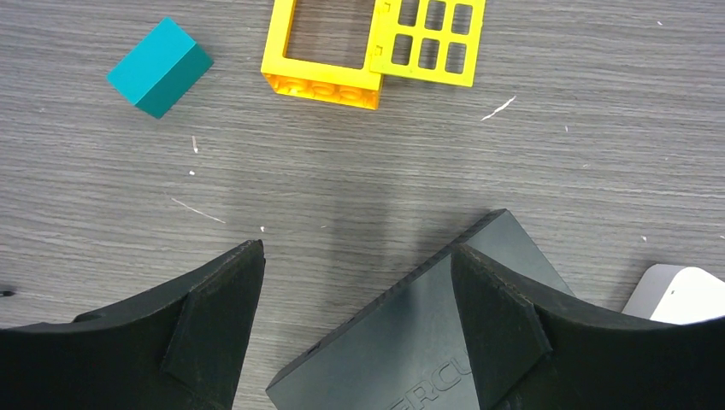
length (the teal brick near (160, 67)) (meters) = 0.050
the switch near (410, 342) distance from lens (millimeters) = 188
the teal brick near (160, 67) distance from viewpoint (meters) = 0.204
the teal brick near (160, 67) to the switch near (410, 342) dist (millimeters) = 201
